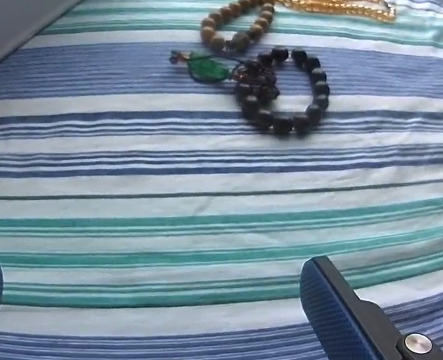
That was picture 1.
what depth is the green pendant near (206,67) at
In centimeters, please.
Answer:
around 26.1 centimeters
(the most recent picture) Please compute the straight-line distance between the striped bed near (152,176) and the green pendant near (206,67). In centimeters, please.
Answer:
around 8.9 centimeters
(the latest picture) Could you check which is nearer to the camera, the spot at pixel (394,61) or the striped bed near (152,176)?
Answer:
the striped bed near (152,176)
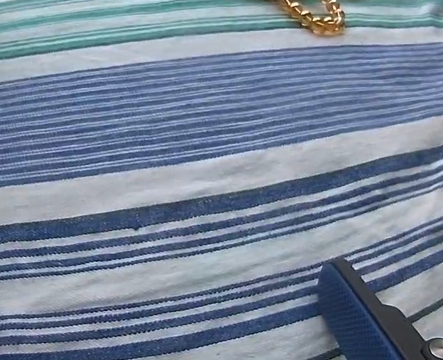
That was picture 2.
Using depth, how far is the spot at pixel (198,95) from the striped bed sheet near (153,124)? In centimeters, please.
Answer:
around 2.3 centimeters
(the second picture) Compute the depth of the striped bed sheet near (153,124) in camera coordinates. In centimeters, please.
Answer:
around 13.9 centimeters
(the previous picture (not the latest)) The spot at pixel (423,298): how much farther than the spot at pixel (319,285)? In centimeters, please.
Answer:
around 9.7 centimeters
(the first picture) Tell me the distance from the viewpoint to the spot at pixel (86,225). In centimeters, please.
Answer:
around 19.8 centimeters
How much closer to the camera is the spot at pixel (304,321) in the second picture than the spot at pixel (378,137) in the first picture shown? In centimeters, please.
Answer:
14.8 centimeters
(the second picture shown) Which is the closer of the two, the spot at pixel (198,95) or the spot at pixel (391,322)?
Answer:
the spot at pixel (391,322)
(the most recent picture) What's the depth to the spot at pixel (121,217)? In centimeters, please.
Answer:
around 11.9 centimeters
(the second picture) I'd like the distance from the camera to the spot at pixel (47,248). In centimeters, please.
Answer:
around 10.9 centimeters
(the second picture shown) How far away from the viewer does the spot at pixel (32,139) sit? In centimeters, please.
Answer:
around 12.8 centimeters
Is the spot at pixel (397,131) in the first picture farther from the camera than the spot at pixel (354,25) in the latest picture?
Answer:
yes
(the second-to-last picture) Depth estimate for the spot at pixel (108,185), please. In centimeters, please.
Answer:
around 21.2 centimeters
